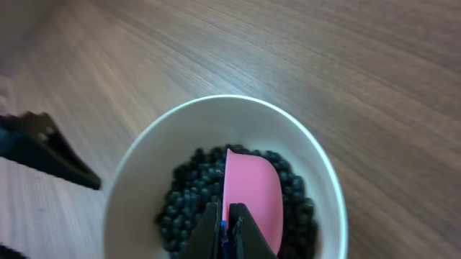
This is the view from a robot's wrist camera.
Operator: How far forward must the end effector still travel before its fingertips come level with the bowl at [215, 121]? No need to be exact. Reply in plain English.
Robot: Moving straight along its axis, the tool tip reaches the level of the bowl at [215, 121] after 115 millimeters.
Operator: Does the end effector need a leftward or rightward shift to align with the bowl at [215, 121]? Reply in plain English.
Robot: In the photo, the bowl at [215, 121] is found to the left of the gripper.
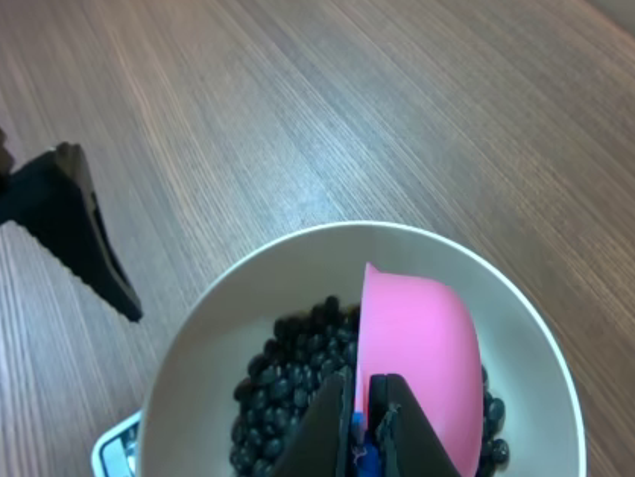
Operator: How far forward must the end effector still travel before its fingertips come level with the scale at [117, 447]? No need to be exact. Reply in plain English.
Robot: Moving straight along its axis, the tool tip reaches the level of the scale at [117, 447] after 119 millimeters.
Operator: Does the end effector need a leftward or rightward shift to align with the bowl at [306, 266]? Reply in plain English.
Robot: In the photo, the bowl at [306, 266] is found to the left of the gripper.
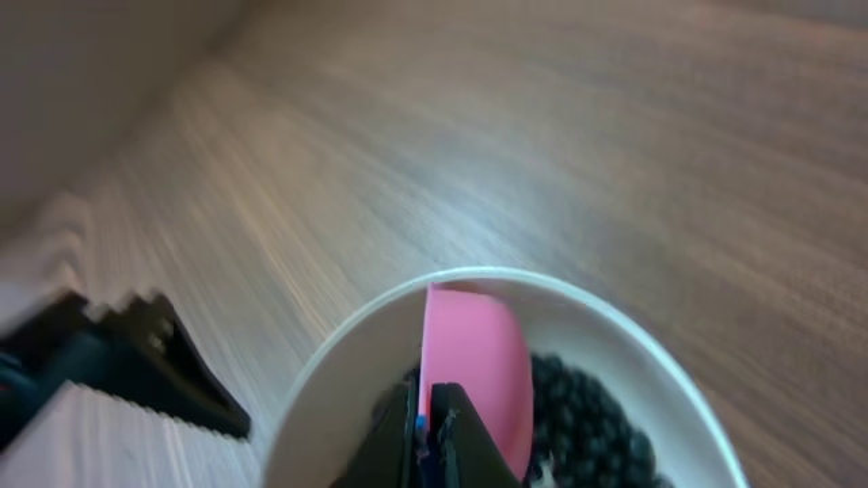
Operator: How far forward must the end effector still travel before its fingertips come level with the bowl at [577, 327]? No need to be exact. Reply in plain English.
Robot: Moving straight along its axis, the tool tip reaches the level of the bowl at [577, 327] after 72 millimeters.
Operator: Does the end effector need a leftward or rightward shift to align with the bowl at [577, 327]? Reply in plain English.
Robot: In the photo, the bowl at [577, 327] is found to the right of the gripper.
